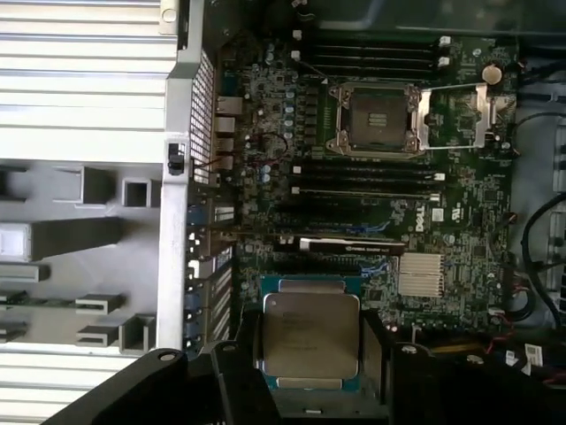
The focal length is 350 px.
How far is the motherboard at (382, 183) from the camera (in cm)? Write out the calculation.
Physical size ≈ 29.1 cm
Opposite edges: (232, 186), (510, 182)
Size in the image = √((510 - 232)² + (186 - 182)²) = 278 px
Depth = focal length · physical size / size in the image = 350 · 29.1 / 278 = 36.6 cm
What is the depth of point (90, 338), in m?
0.38
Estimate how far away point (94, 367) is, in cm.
40.5
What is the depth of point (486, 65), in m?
0.36
